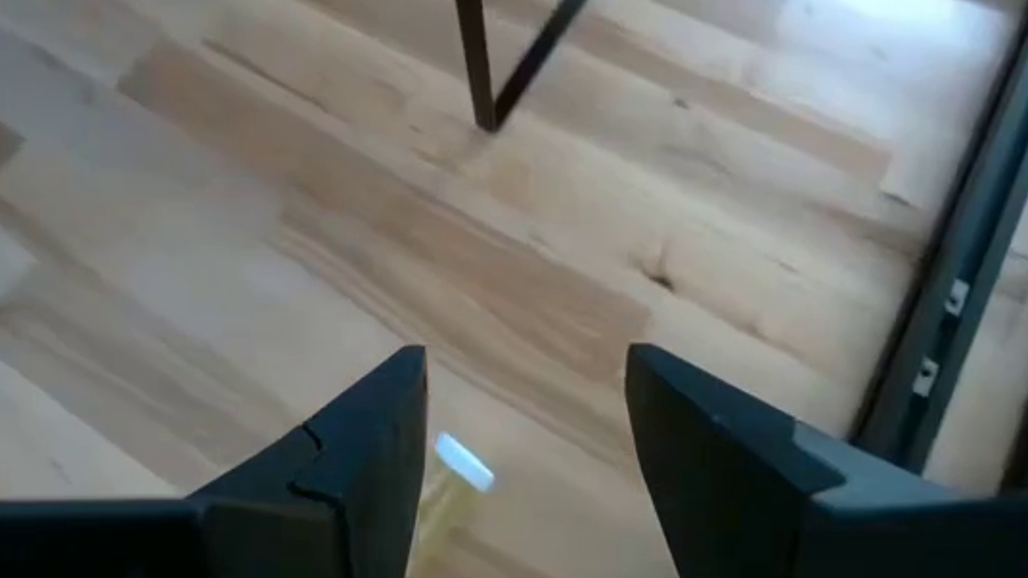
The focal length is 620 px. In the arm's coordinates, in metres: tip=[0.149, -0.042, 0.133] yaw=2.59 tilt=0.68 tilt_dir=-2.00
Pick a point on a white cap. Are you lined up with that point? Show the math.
White cap: pixel (454, 454)
Going straight down, the gripper lands at: (540, 423)
Offset right in the picture: about -0.035 m
Offset up in the picture: about -0.012 m
Picture right, in the arm's axes = (cos(yaw), sin(yaw)) = (cos(2.59), sin(2.59)) = (-0.852, 0.524)
Picture up, in the arm's axes = (-sin(yaw), cos(yaw)) = (-0.524, -0.852)
Move = offset right * picture right + offset up * picture up = -0.035 * (-0.852, 0.524) + (-0.012) * (-0.524, -0.852) = (0.036, -0.008) m
Target = tip + move = (0.149, -0.042) + (0.036, -0.008) = (0.185, -0.050) m
Distance to move = sqrt(0.036^2 + (-0.008)^2) = 0.037 m
Lined up (within 0.02 m)? 0.037 >= 0.02, so no
